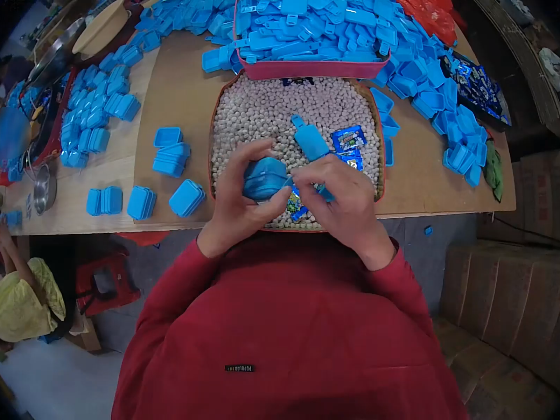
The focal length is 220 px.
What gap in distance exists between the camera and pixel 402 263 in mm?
266

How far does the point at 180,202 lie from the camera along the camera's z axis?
33.7 cm

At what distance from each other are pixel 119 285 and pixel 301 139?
1.601m

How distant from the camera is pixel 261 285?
24.5 cm

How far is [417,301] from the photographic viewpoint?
0.261 meters

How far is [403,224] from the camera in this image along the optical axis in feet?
3.673

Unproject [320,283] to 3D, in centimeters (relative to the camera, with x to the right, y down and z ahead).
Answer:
(5.0, 9.2, 25.4)

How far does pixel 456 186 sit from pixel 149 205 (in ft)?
2.168

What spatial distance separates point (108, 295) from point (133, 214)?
1.588 meters

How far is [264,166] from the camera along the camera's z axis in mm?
240

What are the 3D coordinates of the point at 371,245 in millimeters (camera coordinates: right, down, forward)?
(106, 40, 231)

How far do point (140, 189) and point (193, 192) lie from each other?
0.393 ft

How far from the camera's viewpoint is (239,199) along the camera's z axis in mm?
230

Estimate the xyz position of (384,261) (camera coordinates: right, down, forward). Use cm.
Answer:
(13.2, 6.5, 24.4)

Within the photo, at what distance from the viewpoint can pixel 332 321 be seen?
198 millimetres

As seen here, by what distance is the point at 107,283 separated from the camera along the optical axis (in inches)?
48.38
